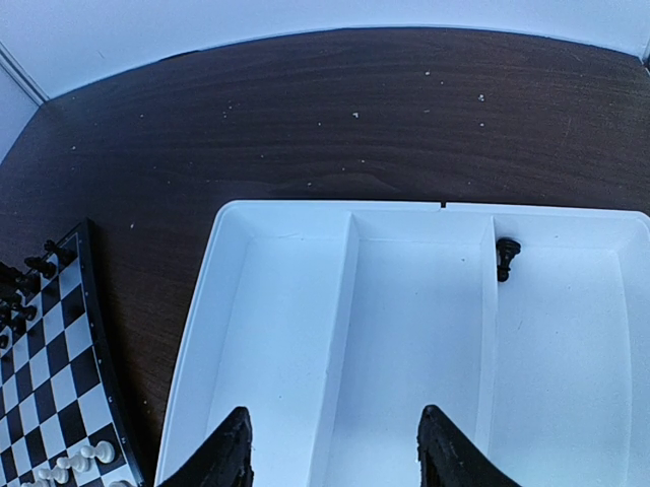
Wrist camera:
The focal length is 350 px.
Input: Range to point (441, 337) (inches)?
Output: Point (441, 337) sits about 7.1 in away.
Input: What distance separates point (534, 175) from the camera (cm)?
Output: It's 21.8 cm away.
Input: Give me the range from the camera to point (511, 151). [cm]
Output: Maybe 23.1 cm.
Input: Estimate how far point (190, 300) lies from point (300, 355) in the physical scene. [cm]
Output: I'd say 9.4 cm.
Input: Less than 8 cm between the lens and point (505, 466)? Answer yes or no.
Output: No
